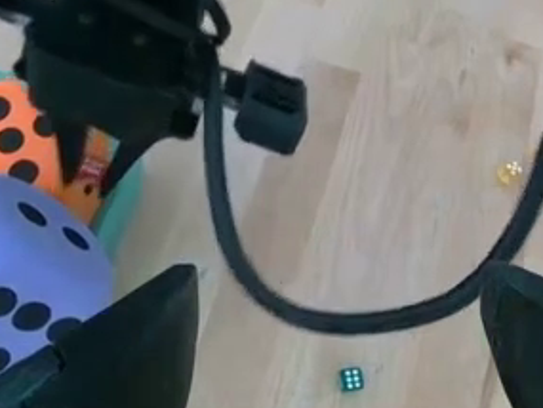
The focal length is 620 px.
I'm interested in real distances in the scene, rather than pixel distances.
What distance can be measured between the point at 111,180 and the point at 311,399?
0.187m

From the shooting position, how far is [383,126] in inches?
18.59

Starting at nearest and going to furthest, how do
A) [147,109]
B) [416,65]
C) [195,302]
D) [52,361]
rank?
[52,361] < [195,302] < [147,109] < [416,65]

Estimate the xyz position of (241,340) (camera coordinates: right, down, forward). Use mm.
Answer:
(-20, 89, 409)

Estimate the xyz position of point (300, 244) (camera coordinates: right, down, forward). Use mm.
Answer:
(20, 28, 434)

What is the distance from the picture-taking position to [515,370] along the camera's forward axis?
9.5cm

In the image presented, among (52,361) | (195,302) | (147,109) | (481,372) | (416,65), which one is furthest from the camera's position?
(416,65)

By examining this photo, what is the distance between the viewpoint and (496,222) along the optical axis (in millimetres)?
451

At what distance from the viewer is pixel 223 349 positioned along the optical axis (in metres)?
0.406

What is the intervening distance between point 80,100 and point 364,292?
24.8 cm

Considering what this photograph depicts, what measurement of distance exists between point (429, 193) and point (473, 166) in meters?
0.043

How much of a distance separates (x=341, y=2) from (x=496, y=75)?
14.1 centimetres

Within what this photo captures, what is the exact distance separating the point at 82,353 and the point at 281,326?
0.348m

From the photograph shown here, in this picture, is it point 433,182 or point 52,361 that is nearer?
point 52,361

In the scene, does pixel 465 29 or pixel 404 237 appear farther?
pixel 465 29

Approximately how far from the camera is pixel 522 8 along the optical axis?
523mm

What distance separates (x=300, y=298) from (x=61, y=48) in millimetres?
243

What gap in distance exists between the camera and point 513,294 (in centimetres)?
9.4

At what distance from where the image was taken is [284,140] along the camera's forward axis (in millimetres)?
287

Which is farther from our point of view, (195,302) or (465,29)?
(465,29)

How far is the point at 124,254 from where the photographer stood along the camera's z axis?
423 millimetres

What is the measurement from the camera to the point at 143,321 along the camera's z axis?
0.269 ft

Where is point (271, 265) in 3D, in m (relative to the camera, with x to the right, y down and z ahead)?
(0.000, 0.042, 0.428)
